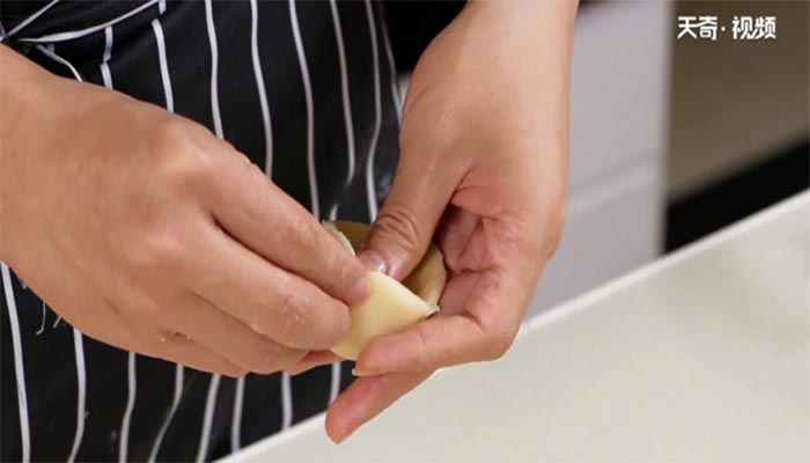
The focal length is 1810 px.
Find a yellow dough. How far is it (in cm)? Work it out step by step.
Location: (389, 294)
Edge pixels: (355, 359), (431, 244)
Apparent size = sqrt((431 - 355)^2 + (359 - 244)^2) = 138 px
Physical size ≈ 6.0 cm
Depth = focal length * physical size / apparent size = 1810 * 6.0 / 138 = 78.7 cm
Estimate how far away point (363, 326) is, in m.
0.783
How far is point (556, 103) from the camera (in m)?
0.859
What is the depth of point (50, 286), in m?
0.732
